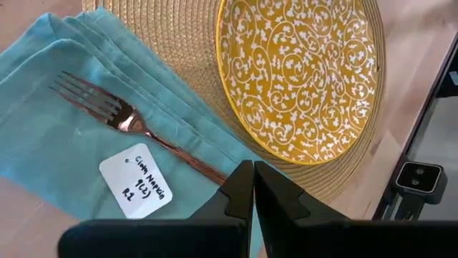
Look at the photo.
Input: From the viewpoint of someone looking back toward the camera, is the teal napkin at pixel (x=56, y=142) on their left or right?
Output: right
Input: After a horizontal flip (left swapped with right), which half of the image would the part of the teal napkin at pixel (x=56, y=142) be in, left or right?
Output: right
